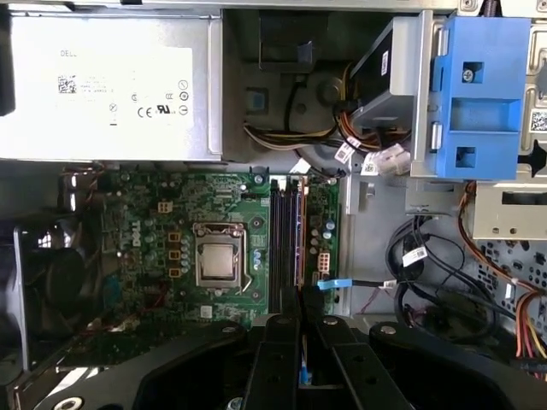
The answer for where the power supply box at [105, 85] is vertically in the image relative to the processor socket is up.
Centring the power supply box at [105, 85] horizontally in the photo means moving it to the right.
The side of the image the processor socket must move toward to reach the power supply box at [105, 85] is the left.
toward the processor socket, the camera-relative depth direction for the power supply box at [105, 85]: farther
